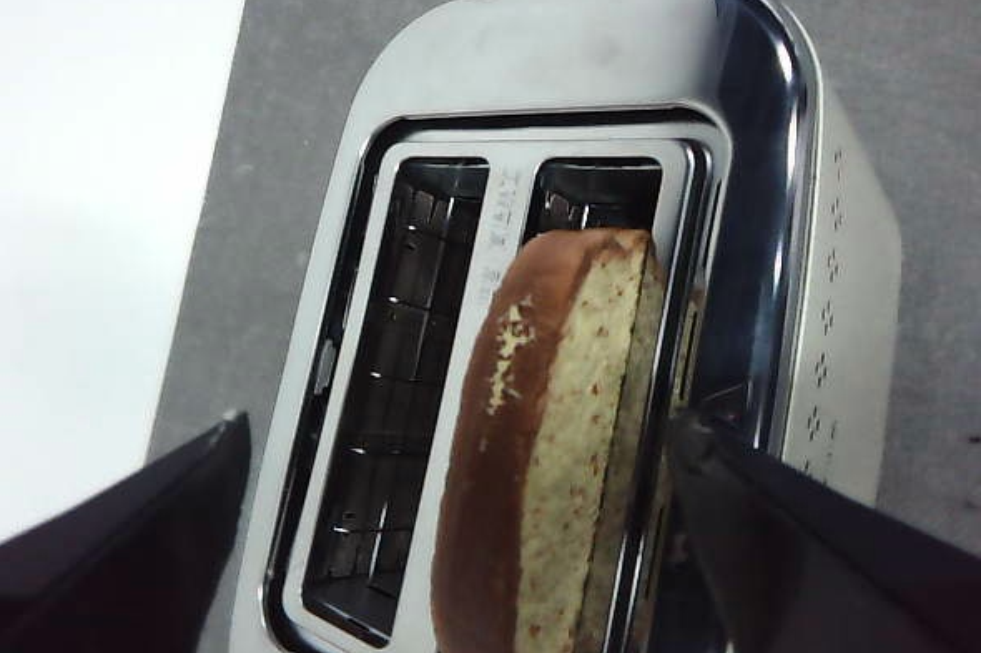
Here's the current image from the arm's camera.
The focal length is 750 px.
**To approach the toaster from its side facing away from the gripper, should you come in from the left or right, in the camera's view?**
right

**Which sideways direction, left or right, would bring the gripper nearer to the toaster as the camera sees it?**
right

